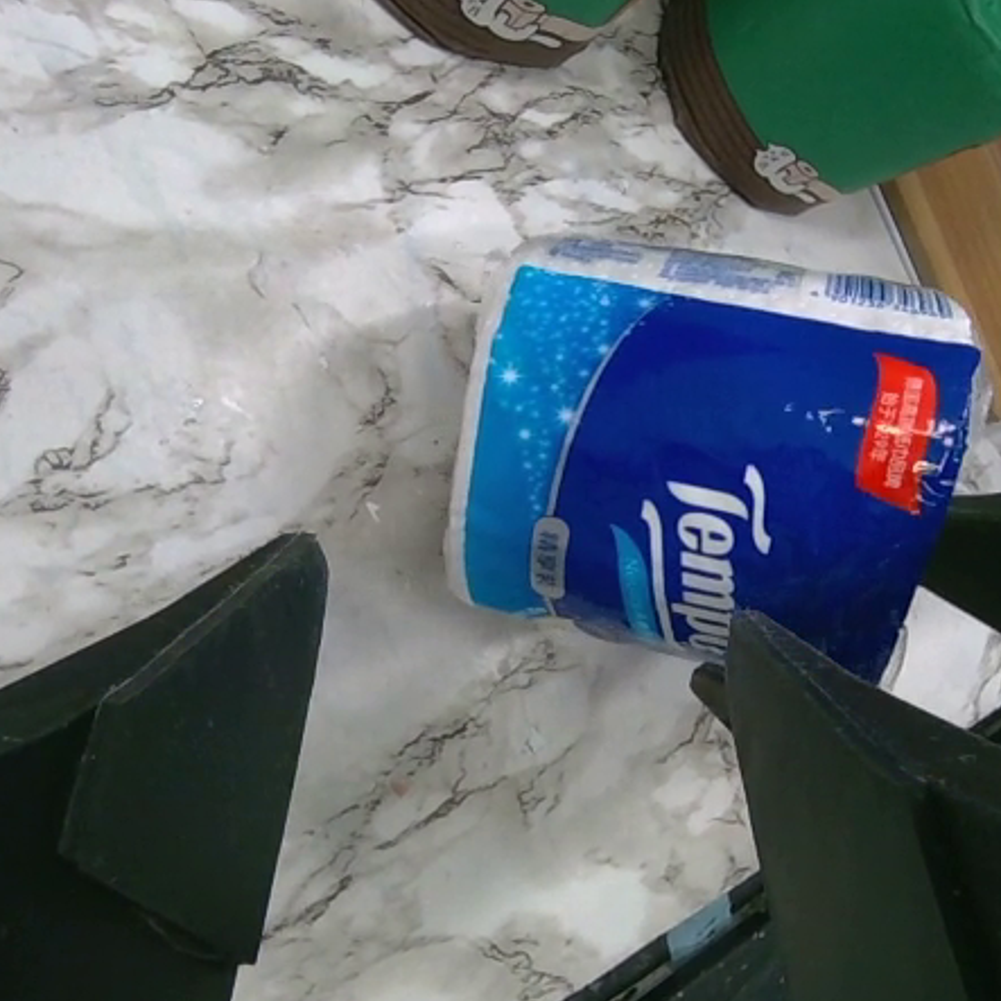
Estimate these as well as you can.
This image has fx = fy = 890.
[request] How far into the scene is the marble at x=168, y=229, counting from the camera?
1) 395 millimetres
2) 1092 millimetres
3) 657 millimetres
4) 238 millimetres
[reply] 4) 238 millimetres
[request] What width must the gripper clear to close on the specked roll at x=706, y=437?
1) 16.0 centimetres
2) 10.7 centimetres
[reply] 2) 10.7 centimetres
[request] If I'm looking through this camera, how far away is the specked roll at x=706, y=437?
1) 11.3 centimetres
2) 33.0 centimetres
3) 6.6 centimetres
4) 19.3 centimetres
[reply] 4) 19.3 centimetres
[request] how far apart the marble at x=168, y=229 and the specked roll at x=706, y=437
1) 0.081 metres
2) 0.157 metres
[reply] 2) 0.157 metres
